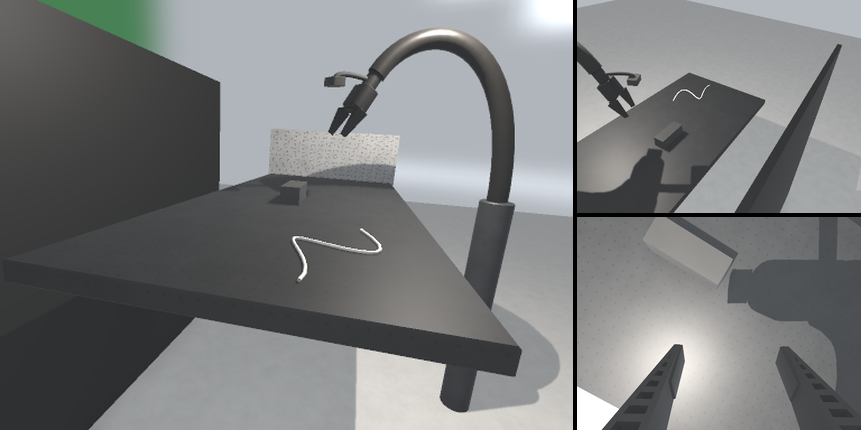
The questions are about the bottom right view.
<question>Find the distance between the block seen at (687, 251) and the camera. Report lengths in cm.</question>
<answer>Roughly 25.1 centimetres.</answer>
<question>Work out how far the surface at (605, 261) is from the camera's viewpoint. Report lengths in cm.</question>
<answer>Approximately 28.7 centimetres.</answer>
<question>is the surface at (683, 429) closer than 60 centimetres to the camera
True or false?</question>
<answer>True</answer>
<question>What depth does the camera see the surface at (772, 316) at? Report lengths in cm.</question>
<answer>31.2 centimetres, roughly.</answer>
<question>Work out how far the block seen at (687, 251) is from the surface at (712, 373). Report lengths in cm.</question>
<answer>~22.2 centimetres</answer>
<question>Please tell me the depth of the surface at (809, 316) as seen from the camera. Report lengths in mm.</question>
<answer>Looks like 317 millimetres.</answer>
